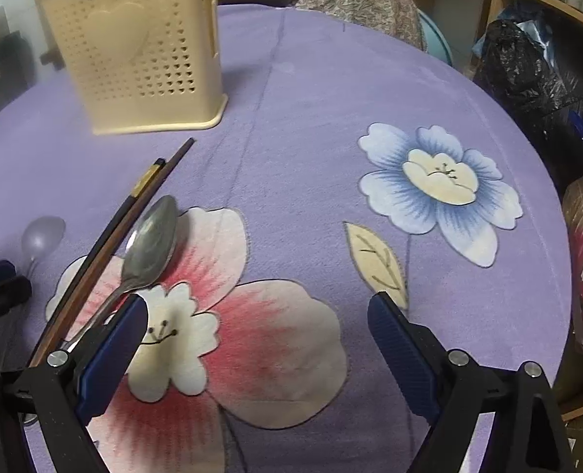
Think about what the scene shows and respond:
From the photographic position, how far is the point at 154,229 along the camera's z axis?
0.473 feet

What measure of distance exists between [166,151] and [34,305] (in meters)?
0.15

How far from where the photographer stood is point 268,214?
179mm

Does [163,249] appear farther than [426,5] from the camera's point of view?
No

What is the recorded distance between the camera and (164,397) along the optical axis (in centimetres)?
11.3

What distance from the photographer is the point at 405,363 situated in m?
0.08

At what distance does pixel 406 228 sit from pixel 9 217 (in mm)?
304

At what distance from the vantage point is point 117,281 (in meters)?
0.15

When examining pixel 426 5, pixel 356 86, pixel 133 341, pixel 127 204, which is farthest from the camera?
pixel 426 5

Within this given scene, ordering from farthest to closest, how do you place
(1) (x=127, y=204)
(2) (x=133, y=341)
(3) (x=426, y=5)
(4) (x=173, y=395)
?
(3) (x=426, y=5) > (1) (x=127, y=204) > (4) (x=173, y=395) > (2) (x=133, y=341)

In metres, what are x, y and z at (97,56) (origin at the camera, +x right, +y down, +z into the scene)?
(-0.148, -0.139, 0.166)

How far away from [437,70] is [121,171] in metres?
0.40

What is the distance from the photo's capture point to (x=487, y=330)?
135 millimetres

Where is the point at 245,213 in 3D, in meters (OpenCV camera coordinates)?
(-0.028, -0.014, 0.179)

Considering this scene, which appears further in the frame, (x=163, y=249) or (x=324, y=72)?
(x=324, y=72)

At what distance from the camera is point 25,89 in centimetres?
66.3

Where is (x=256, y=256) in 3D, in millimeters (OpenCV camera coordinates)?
(-19, 11, 162)

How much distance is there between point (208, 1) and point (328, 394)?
256 millimetres

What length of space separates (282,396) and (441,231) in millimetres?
134

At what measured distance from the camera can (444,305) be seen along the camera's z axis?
0.14 m

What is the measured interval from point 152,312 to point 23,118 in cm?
38.6

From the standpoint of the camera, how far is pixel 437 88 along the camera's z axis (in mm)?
294
